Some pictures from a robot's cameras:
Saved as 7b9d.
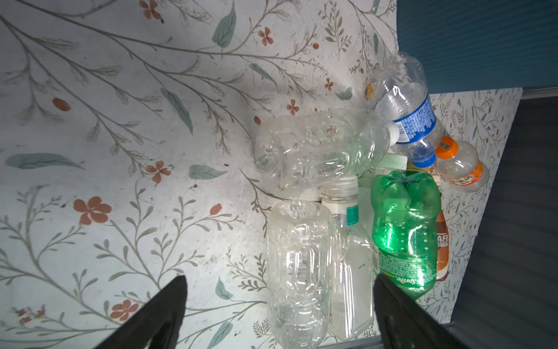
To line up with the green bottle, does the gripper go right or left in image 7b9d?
Right
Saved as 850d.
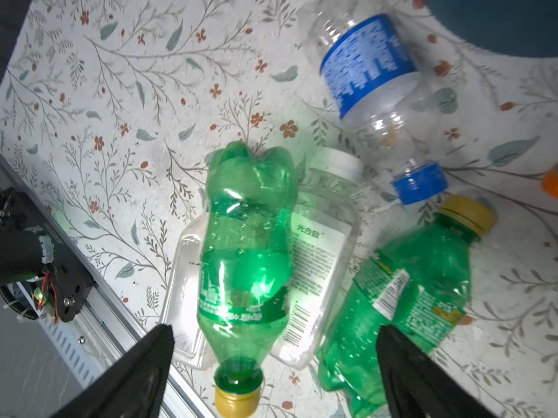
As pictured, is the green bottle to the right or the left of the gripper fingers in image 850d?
Right
